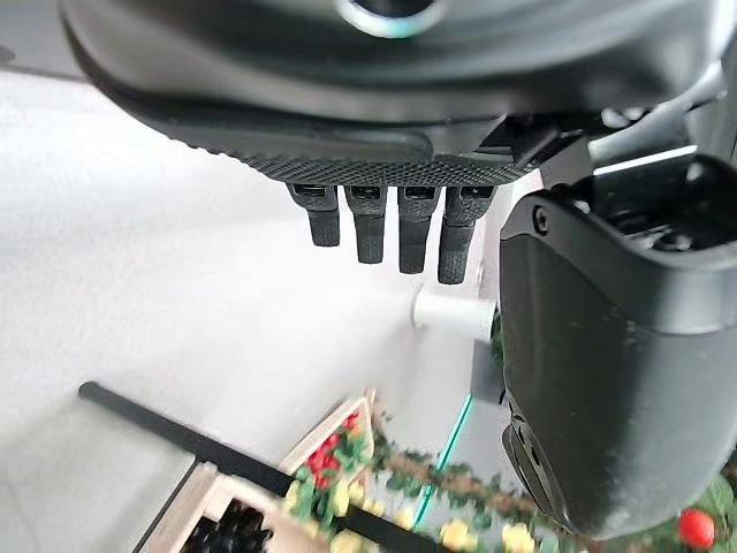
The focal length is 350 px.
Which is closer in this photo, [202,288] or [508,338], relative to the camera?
[508,338]

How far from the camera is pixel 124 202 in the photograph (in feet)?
2.032

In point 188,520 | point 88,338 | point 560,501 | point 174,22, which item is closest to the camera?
point 174,22

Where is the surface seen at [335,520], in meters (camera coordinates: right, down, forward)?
(-0.058, 0.263, 0.396)

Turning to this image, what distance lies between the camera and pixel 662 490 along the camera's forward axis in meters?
0.067

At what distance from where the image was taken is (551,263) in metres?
0.066

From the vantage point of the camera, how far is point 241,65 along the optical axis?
45mm

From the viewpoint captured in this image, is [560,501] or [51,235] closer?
[560,501]

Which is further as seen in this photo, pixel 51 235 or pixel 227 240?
pixel 227 240

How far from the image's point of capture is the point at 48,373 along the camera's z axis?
1.809 ft

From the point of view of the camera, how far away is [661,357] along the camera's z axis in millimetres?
53

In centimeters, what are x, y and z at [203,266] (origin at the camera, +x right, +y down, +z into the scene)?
(-40.4, -4.6, 77.0)

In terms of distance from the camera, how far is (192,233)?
738mm

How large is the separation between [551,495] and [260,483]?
0.434 metres

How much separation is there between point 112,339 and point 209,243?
0.854 ft

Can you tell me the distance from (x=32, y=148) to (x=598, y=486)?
741 millimetres

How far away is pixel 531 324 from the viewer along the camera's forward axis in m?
0.076

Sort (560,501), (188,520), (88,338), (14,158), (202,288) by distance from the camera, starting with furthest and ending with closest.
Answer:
1. (202,288)
2. (88,338)
3. (14,158)
4. (188,520)
5. (560,501)

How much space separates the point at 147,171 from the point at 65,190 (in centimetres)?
13.5

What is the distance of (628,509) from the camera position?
0.071 metres

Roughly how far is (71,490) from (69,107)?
2.065 feet

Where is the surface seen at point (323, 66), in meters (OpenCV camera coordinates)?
(-0.008, -0.028, 0.044)

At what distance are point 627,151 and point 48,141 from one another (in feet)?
2.412
